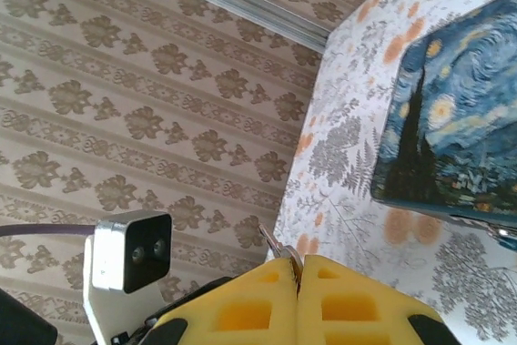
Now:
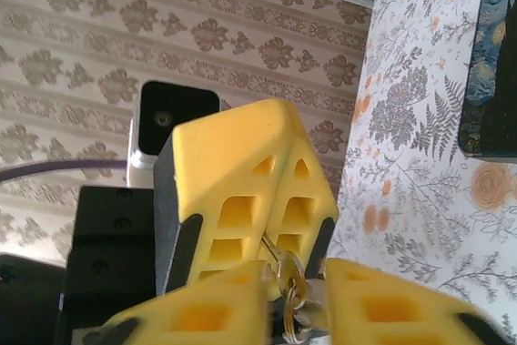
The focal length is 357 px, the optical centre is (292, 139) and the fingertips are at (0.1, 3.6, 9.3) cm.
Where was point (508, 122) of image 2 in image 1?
[402, 179]
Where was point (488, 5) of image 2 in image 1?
[399, 87]
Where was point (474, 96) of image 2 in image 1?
[384, 155]
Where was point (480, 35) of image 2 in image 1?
[392, 108]
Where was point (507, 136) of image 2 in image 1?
[400, 190]
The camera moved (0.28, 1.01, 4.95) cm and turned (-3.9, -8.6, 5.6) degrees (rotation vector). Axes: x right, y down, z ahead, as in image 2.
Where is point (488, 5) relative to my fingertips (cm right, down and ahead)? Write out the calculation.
Match in image 1: (399, 87)
Lens distortion: small
Without the rotation = (399, 87) rotated by (3.9, 8.6, -5.6) degrees = (455, 44)
Shift in y = 44 - 5 = 39 px
Pixels from centre = 44 - 139 = -95 px
Depth = (focal length · move down - pixels from centre · move ahead) / shift = (357 · 1.01 - (-95) · 4.95) / 39 = (360.57 - (-470.25)) / 39 = 830.82 / 39 = 21.3 cm
Right of the camera ≈ 11.9 cm
Down from the camera ≈ -8.1 cm
From the fingertips = (right, down, depth) - fingertips = (11.9, -8.1, 21.3) - (0.1, 3.6, 9.3) = (11.8, -11.7, 12.0) cm
Is that point where the fingertips would close? no
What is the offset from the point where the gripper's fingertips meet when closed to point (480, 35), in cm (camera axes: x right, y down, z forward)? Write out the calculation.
Match in image 1: (392, 108)
Lens distortion: small
Without the rotation = (392, 108) rotated by (3.9, 8.6, -5.6) degrees = (449, 68)
Shift in y = 68 - 35 = 33 px
Pixels from centre = 68 - 139 = -71 px
Depth = (focal length · move down - pixels from centre · move ahead) / shift = (357 · 1.01 - (-71) · 4.95) / 33 = (360.57 - (-351.45)) / 33 = 712.02 / 33 = 21.6 cm
Right of the camera ≈ 11.5 cm
Down from the camera ≈ -6.4 cm
From the fingertips = (right, down, depth) - fingertips = (11.5, -6.4, 21.6) - (0.1, 3.6, 9.3) = (11.4, -10.0, 12.3) cm
Is that point where the fingertips would close? no
